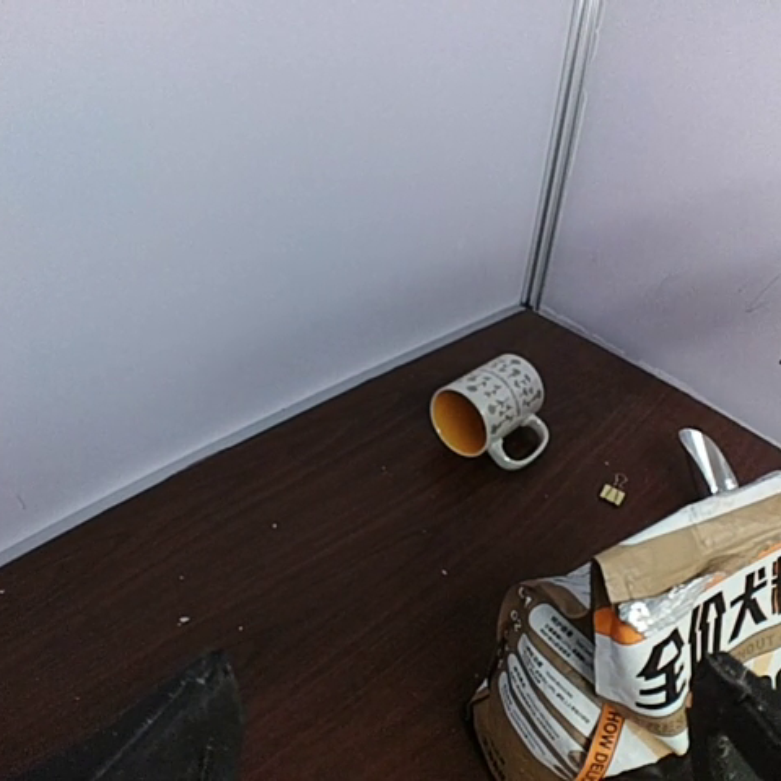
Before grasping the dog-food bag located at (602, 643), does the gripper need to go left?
nope
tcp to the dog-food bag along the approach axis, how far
11 cm.
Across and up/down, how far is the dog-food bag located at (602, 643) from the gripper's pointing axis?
Right by 6 cm, down by 11 cm.
